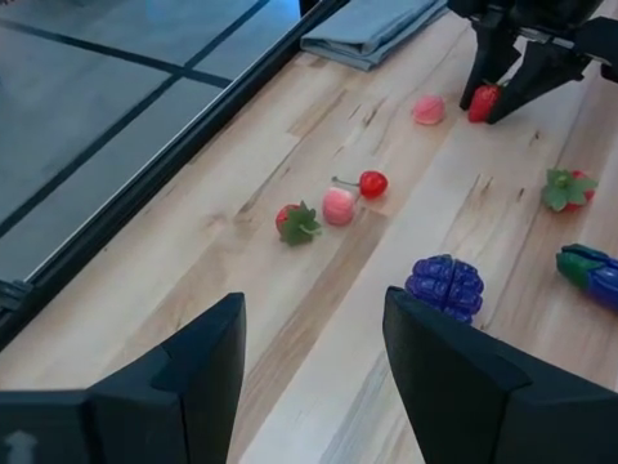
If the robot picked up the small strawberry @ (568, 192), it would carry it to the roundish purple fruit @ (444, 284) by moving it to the left in the frame.
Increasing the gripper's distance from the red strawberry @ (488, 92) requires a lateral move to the left.
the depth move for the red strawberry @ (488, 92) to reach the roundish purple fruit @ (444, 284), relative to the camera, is closer
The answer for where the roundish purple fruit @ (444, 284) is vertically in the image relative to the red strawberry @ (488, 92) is down.
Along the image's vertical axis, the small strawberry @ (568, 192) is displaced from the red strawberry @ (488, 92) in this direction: down.
